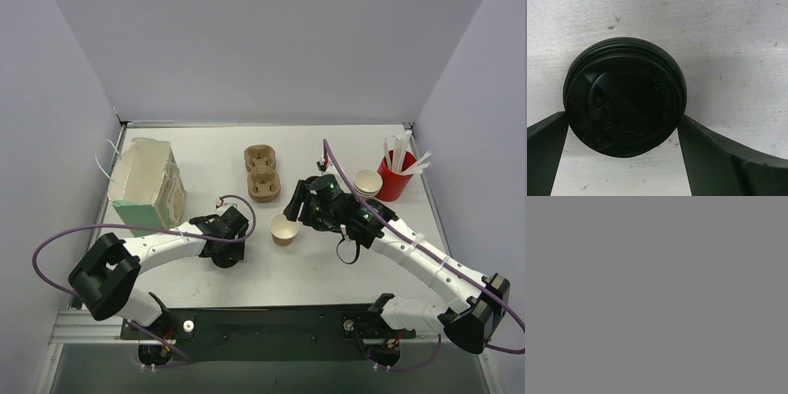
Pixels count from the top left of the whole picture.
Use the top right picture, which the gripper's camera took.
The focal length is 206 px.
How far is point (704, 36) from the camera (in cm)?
13.3
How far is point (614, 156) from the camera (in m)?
0.152
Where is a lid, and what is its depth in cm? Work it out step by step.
Pixel: (624, 97)
Edges: (567, 113), (684, 78)
Size in the image = √((684 - 567)² + (113 - 78)²) = 122 px
True size ≈ 8.2 cm
Distance from the camera = focal length × true size / size in the image = 206 × 8.2 / 122 = 13.8 cm
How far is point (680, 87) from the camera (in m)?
0.134
